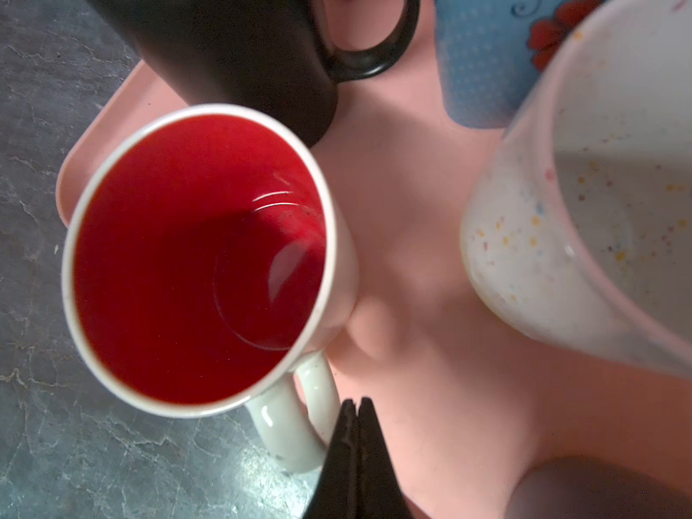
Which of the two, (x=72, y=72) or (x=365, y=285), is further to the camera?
(x=72, y=72)

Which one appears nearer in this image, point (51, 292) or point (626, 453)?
point (626, 453)

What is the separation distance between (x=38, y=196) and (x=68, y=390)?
0.122 m

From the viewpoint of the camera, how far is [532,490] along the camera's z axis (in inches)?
5.00

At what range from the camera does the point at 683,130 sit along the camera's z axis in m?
0.096

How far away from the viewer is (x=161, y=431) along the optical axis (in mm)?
165

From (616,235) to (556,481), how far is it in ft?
0.348

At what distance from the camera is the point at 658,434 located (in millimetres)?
130

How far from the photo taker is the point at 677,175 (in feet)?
0.352

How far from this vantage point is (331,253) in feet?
0.255

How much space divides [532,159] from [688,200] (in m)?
0.097

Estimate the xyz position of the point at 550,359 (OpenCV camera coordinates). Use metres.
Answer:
(0.099, 0.045, 0.141)

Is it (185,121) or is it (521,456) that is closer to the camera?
(185,121)

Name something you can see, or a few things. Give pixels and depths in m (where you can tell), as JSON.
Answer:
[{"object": "tray", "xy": [436, 360], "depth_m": 0.148}, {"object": "speckled white mug", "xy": [525, 251], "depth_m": 0.074}, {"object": "red-lined mug", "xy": [193, 256]}, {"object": "black mug", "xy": [234, 53], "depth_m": 0.102}, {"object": "light blue mug", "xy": [476, 68], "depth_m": 0.115}]

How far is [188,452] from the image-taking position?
0.530ft

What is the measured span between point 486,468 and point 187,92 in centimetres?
20.7

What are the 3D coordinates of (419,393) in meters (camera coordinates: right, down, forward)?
(0.037, 0.063, 0.147)

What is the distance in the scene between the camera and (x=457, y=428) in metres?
0.143
